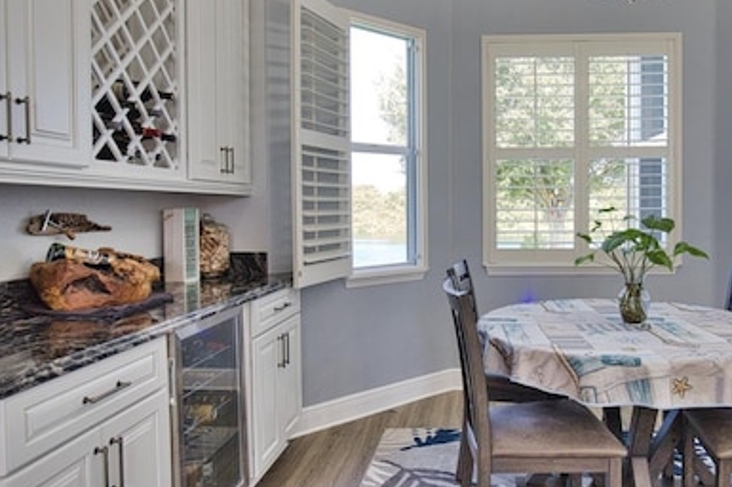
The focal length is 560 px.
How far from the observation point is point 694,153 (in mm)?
3552

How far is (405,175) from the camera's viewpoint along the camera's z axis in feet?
12.2

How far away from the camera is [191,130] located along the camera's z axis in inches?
99.9

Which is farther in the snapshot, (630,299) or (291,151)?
(291,151)

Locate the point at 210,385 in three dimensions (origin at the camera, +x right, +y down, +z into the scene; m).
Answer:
(-0.57, 0.53, 2.28)

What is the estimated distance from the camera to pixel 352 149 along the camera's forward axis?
345 cm

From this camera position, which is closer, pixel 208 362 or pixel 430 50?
pixel 208 362

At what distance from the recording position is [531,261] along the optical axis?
3.78 m

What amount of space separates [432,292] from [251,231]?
131cm

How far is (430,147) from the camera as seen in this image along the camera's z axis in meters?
3.73

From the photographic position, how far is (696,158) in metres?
3.55

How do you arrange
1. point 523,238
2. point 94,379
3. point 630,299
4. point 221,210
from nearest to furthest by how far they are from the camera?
point 94,379 → point 630,299 → point 221,210 → point 523,238

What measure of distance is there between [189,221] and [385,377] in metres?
1.61

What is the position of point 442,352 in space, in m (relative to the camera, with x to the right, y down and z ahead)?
(0.54, 0.74, 3.87)

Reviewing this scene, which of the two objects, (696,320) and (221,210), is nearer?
(696,320)

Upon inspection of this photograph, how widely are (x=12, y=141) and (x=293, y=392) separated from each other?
1.81m

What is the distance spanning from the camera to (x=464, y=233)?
386cm

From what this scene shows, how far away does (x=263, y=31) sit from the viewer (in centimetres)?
308

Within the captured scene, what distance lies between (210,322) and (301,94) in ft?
4.18

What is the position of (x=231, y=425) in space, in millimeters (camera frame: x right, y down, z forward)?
(-525, 727, 2422)

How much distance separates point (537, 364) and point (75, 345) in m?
1.34

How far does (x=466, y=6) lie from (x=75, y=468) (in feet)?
11.2

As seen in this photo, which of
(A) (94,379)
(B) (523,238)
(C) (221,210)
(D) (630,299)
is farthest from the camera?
(B) (523,238)
